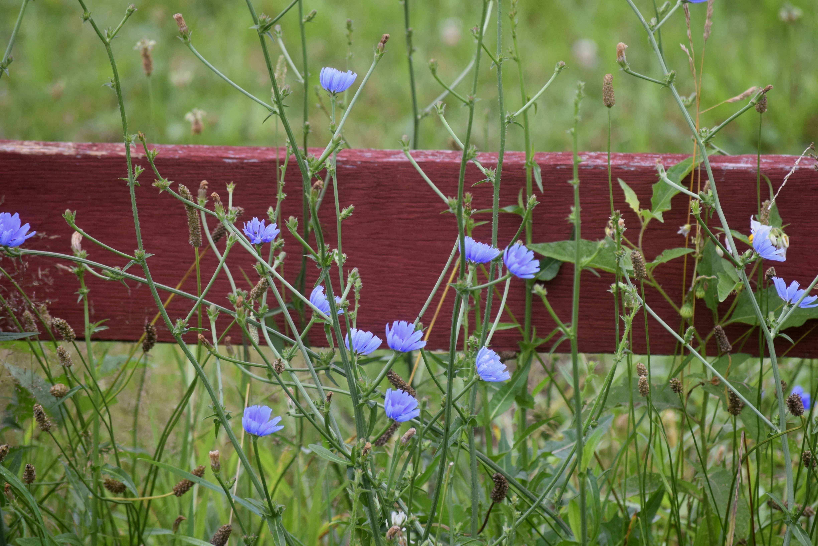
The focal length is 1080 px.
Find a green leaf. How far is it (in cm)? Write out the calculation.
Location: (508, 392)
Edge pixels: (488, 419), (530, 360)
Size in pixels = √((530 − 488)² + (419 − 360)²) = 72 px
Actual size ≈ 6.6 cm
Distance = focal length × actual size / size in pixels = 1080 × 6.6 / 72 = 99.0 cm
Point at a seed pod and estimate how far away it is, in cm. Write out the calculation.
Location: (191, 218)
Edge pixels: (183, 185), (198, 245)
Size in pixels = √((198 − 183)² + (245 − 185)²) = 62 px
Actual size ≈ 5.2 cm
Distance = focal length × actual size / size in pixels = 1080 × 5.2 / 62 = 90.6 cm
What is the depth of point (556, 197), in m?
1.020
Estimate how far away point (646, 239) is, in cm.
102.0
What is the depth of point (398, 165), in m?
1.017
